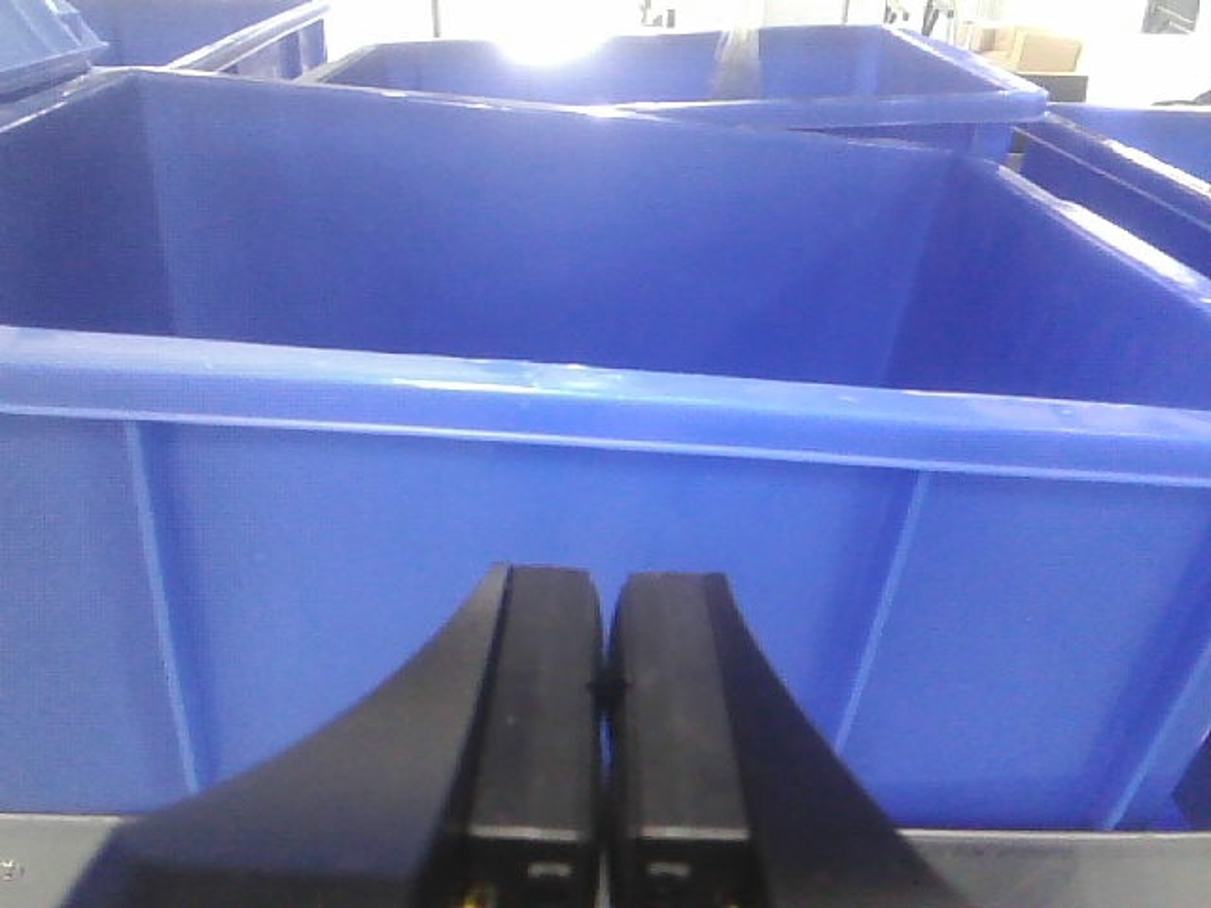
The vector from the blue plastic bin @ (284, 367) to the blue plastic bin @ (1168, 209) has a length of 442 mm.
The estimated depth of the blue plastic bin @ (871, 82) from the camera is 802 mm.
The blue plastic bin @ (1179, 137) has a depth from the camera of 675 mm.
